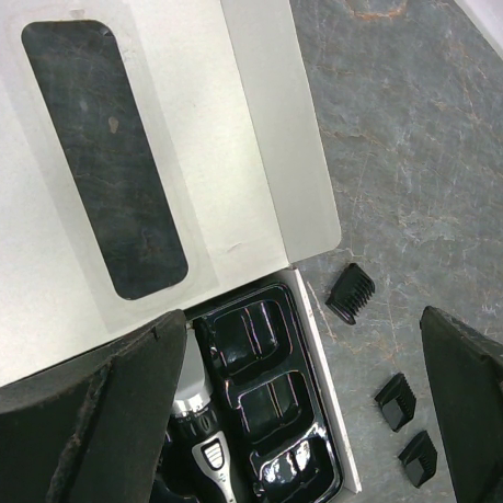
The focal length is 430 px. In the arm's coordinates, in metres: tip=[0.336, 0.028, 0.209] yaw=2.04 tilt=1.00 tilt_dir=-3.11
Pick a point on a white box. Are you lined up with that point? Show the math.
White box: at (259, 133)
Where the gripper would land if it went straight down: (179, 292)
Error right in the image ≈ 0.051 m
Error up in the image ≈ 0.104 m
Image right, in the arm's axes = (cos(yaw), sin(yaw)) = (cos(2.04), sin(2.04)) = (-0.452, 0.892)
Image up, in the arm's axes = (-sin(yaw), cos(yaw)) = (-0.892, -0.452)
Move = error right * image right + error up * image up = 0.051 * (-0.452, 0.892) + 0.104 * (-0.892, -0.452) = (-0.116, -0.002) m
New position = tip + move = (0.336, 0.028) + (-0.116, -0.002) = (0.220, 0.026) m
Length of the move = sqrt((-0.116)^2 + (-0.002)^2) = 0.116 m
Lined up (within 0.02 m)? 0.116 >= 0.02, so no
